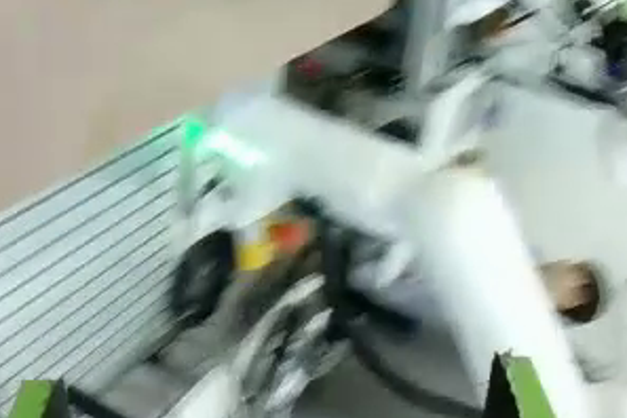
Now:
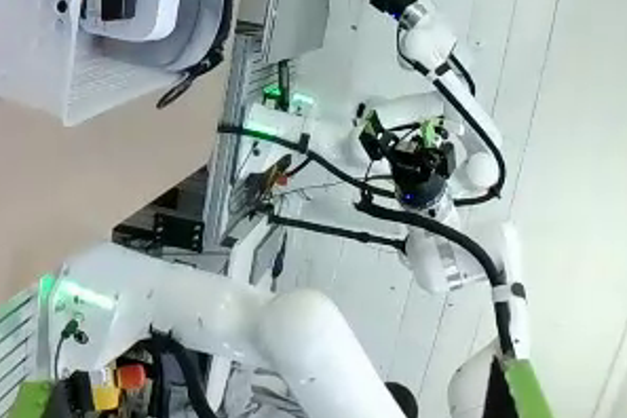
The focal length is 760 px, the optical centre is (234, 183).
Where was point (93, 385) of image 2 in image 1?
[237, 244]
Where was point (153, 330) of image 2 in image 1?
[301, 194]
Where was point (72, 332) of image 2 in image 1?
[214, 188]
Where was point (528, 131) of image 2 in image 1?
out of view
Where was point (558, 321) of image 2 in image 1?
out of view
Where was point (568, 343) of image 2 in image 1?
out of view
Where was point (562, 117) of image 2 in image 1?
out of view
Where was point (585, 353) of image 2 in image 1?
out of view
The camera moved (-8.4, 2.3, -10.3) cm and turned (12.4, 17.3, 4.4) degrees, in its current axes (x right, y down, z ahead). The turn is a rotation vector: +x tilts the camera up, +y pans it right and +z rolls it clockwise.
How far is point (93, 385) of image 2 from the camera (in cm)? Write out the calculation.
Match in image 1: (237, 244)
Lens distortion: too large to triangulate
Depth ≈ 110.0 cm
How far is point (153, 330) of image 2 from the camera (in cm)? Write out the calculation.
Match in image 1: (301, 194)
Lens distortion: small
Corrected for the turn = (301, 194) rotated by (-12.4, -17.3, -4.4) degrees = (74, 368)
Shift in x = 74 - 153 = -79 px
Pixels from centre = 74 - 234 = -160 px
Depth = (focal length × move right - pixels from centre × move ahead) / shift = (760 × (-8.4) - (-160) × (-10.3)) / (-79) = (-6384 - 1648) / (-79) = -8032 / (-79) = 101.7 cm
